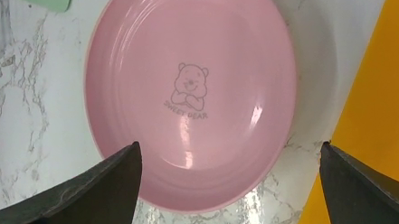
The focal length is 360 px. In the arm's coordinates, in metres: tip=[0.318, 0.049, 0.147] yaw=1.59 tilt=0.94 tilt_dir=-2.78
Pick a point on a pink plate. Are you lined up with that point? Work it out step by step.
Pink plate: at (192, 80)
Spot straight below the gripper: (302, 131)
Error right in the image ≈ -0.095 m
Error up in the image ≈ 0.042 m
Image right, in the arm's axes = (cos(yaw), sin(yaw)) = (cos(1.59), sin(1.59)) = (-0.019, 1.000)
Image up, in the arm's axes = (-sin(yaw), cos(yaw)) = (-1.000, -0.019)
Move = error right · image right + error up · image up = -0.095 · (-0.019, 1.000) + 0.042 · (-1.000, -0.019) = (-0.040, -0.096) m
Target = tip + move = (0.318, 0.049) + (-0.040, -0.096) = (0.278, -0.047) m
Length of the move = √((-0.040)² + (-0.096)²) = 0.104 m
Lined up (within 0.02 m)? 0.104 ≥ 0.02, so no
